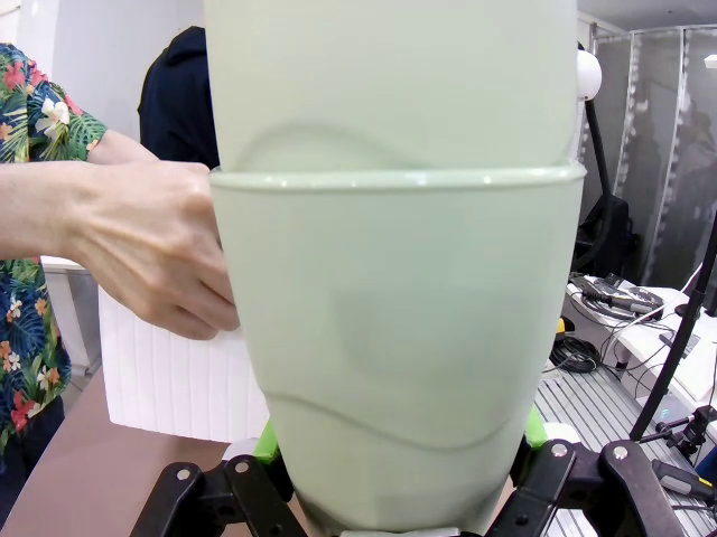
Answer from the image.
Is the point at (392, 455) nearer to the camera than the basket wall near (169, 379), or the other way round? Tell me briefly.
The point at (392, 455).
Is the point at (356, 205) nearer to the camera than the point at (663, 181), or the other way round? Tell me briefly.
The point at (356, 205).
Is the point at (575, 303) nearer to the camera than the point at (489, 366), or the other way round? Tell me briefly.
The point at (489, 366).
Is the point at (78, 444) nearer to the camera than the point at (160, 130), or the other way round? Tell me briefly.
The point at (78, 444).
Determine the distance from the point at (160, 130) to the basket wall near (169, 379). Tell me briefly.
142.9 cm
